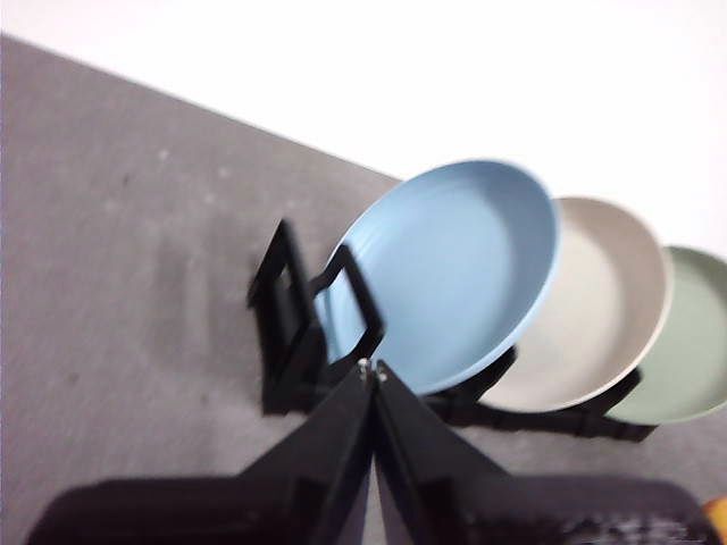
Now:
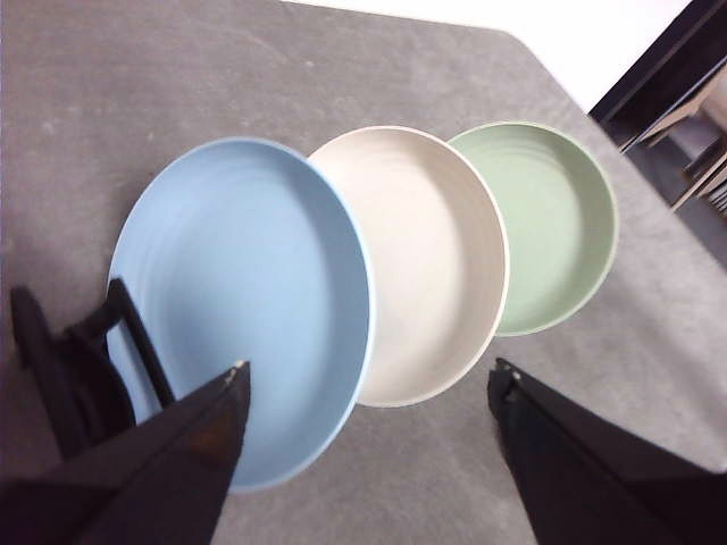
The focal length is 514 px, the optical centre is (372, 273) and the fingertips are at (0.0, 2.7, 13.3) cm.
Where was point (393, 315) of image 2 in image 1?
[549, 342]
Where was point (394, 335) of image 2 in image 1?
[548, 361]
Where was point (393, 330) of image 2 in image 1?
[547, 357]
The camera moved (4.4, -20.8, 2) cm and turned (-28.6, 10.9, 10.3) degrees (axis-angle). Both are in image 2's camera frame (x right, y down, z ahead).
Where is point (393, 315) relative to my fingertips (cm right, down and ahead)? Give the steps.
In image 1: (549, 342)
Lens distortion: small
Corrected for the turn = (549, 342) rotated by (28.6, -10.9, -10.3) degrees = (438, 54)
Disparity in y = 54 - 315 = -261 px
Pixels from centre = 54 - 273 = -219 px
Depth = (focal length * move down - pixels from centre * move ahead) / disparity = (514 * (-20.8) - (-219) * 2) / (-261) = (-10691.2 - (-438)) / (-261) = -10253.2 / (-261) = 39.3 cm
Right of the camera = (x - centre x) * depth / focal length = (393 - 372) * 39.3 / 514 = 1.6 cm
Down from the camera = (y - centre y) * depth / focal length = (315 - 273) * 39.3 / 514 = 3.2 cm
Offset = (right, down, depth) - fingertips = (1.6, 3.2, 39.3) - (0.0, 2.7, 13.3) = (1.6, 0.5, 26.0) cm
Between the fingers? no
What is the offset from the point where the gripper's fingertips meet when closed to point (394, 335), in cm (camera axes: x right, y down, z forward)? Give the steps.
In image 1: (548, 361)
Lens distortion: small
Corrected for the turn = (548, 361) rotated by (28.6, -10.9, -10.3) degrees = (438, 75)
Disparity in y = 75 - 335 = -260 px
Pixels from centre = 75 - 273 = -198 px
Depth = (focal length * move down - pixels from centre * move ahead) / disparity = (514 * (-20.8) - (-198) * 2) / (-260) = (-10691.2 - (-396)) / (-260) = -10295.2 / (-260) = 39.6 cm
Right of the camera = (x - centre x) * depth / focal length = (394 - 372) * 39.6 / 514 = 1.7 cm
Down from the camera = (y - centre y) * depth / focal length = (335 - 273) * 39.6 / 514 = 4.8 cm
Offset = (right, down, depth) - fingertips = (1.7, 4.8, 39.6) - (0.0, 2.7, 13.3) = (1.7, 2.1, 26.3) cm
Between the fingers? no
